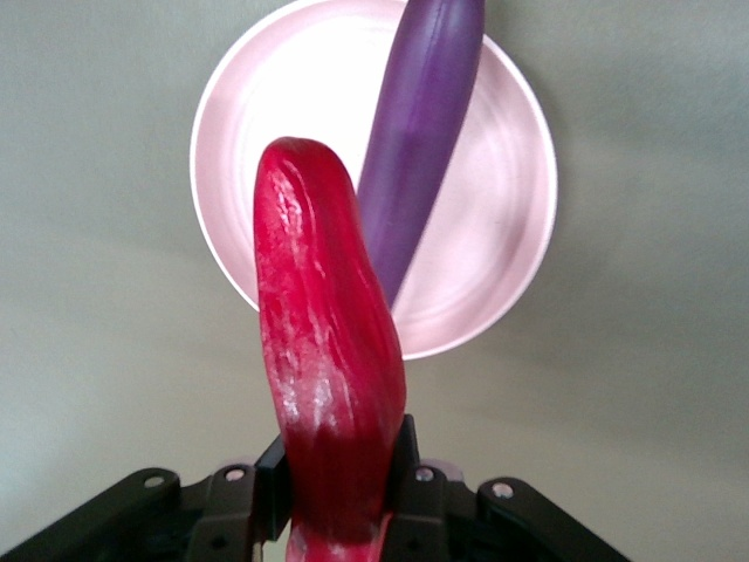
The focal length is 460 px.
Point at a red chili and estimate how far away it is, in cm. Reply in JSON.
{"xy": [331, 348], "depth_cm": 11.0}
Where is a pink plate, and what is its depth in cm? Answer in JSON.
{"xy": [300, 75], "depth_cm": 23.8}
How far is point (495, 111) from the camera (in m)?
0.23
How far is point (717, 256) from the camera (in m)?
0.24
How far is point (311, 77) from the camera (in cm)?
23.8
